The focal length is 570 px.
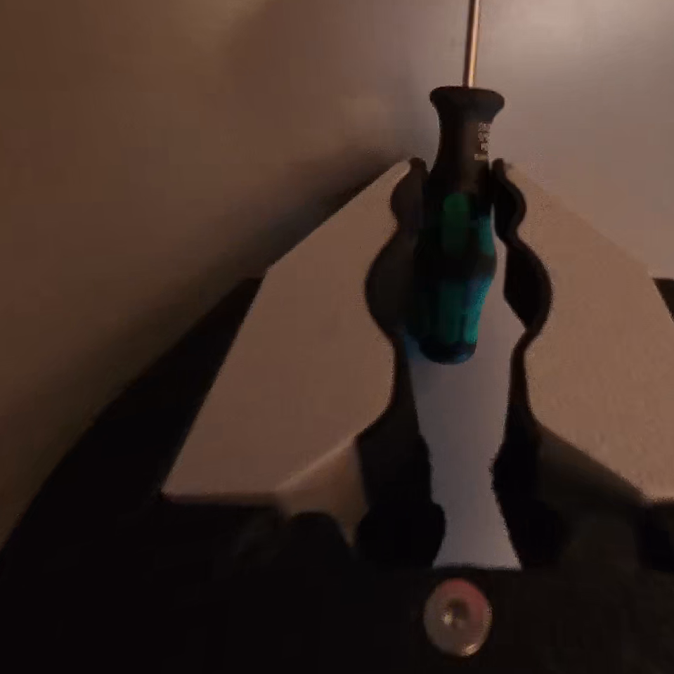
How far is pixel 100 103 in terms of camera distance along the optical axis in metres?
0.108

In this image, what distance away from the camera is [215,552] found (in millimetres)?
68

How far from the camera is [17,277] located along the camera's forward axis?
0.105 metres

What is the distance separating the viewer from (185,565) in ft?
0.222

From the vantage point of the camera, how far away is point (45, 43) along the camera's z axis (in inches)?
4.07

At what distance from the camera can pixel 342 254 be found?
10.2cm
